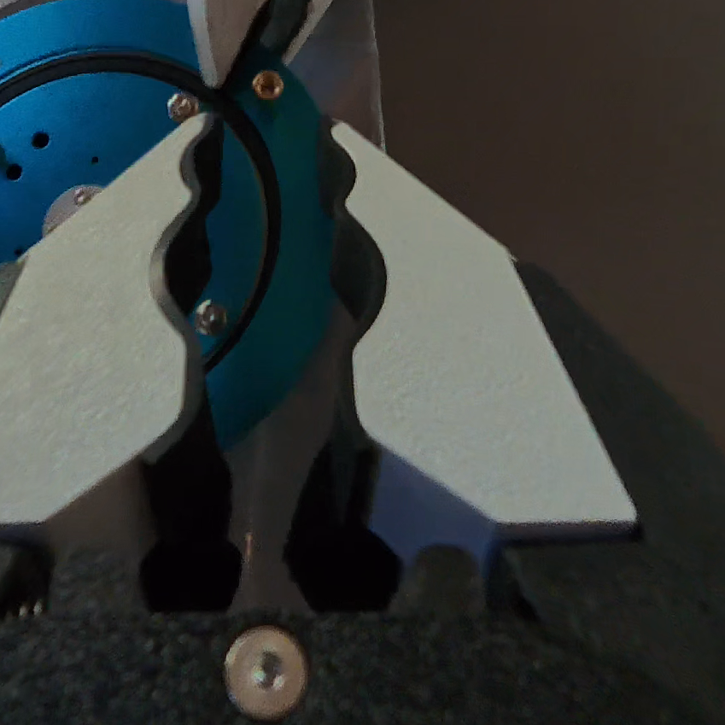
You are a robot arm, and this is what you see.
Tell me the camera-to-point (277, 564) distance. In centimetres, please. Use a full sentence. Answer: The distance between the lens and point (277, 564) is 17 cm.
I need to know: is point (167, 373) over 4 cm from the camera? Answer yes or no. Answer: yes
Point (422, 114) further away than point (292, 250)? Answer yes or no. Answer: yes
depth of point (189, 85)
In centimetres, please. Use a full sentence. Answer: In camera coordinates, point (189, 85) has a depth of 15 cm.
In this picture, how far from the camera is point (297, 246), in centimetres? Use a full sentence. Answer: Point (297, 246) has a depth from the camera of 15 cm.
